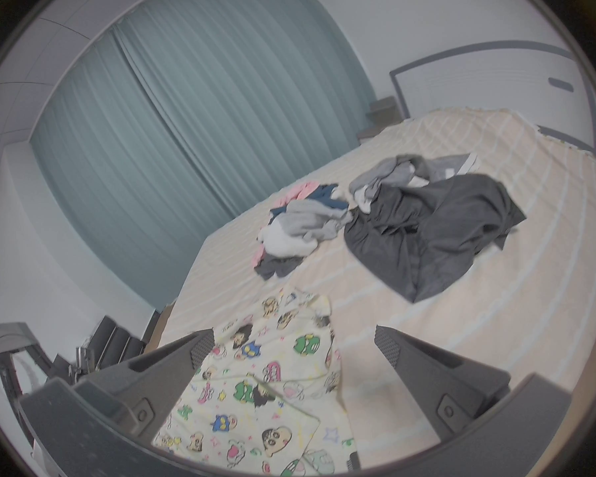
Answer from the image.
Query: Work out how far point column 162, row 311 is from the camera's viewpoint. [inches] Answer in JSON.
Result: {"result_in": 65.5}
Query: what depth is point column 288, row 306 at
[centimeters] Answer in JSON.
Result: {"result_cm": 36.7}
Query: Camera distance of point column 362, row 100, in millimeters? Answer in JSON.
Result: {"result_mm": 1323}
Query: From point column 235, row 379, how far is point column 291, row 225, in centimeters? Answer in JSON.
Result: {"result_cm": 38.6}
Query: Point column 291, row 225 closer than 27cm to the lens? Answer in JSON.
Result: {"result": false}
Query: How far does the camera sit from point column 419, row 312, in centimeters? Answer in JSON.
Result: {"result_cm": 22.2}
